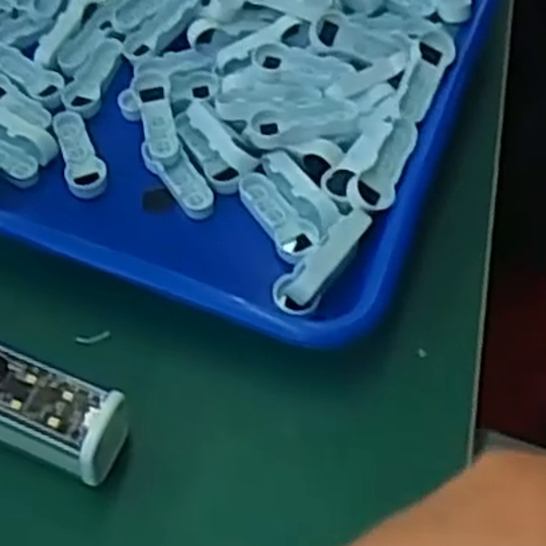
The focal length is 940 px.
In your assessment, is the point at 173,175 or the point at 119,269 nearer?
the point at 119,269

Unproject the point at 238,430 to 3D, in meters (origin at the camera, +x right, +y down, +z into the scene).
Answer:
(-0.014, 0.064, 0.387)

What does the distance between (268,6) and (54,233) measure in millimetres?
163

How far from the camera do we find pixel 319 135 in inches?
17.00

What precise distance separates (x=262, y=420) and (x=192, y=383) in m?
0.033

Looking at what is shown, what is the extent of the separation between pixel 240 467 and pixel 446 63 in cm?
21.3

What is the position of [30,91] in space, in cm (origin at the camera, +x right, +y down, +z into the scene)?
(-12.1, -9.1, 45.8)

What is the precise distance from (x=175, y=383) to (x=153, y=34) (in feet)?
0.623

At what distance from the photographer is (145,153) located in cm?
43.8

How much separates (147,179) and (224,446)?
0.133 meters

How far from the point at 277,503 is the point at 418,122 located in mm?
182

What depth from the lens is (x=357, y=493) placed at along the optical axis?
377 mm

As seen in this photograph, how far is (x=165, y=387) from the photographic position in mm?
393

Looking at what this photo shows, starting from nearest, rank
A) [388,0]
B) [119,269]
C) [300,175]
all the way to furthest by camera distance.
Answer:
[119,269], [300,175], [388,0]

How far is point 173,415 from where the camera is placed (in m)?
0.388

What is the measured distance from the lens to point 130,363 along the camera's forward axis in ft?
1.312

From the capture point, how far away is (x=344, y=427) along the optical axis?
389 millimetres

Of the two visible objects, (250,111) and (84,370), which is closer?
(84,370)

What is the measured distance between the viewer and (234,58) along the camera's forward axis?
0.462 m

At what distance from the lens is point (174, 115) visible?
44.9cm

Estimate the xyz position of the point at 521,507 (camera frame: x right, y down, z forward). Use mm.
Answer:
(44, 42, 175)

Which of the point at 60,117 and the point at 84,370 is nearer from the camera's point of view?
the point at 84,370

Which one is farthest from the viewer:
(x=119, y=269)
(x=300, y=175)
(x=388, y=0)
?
(x=388, y=0)
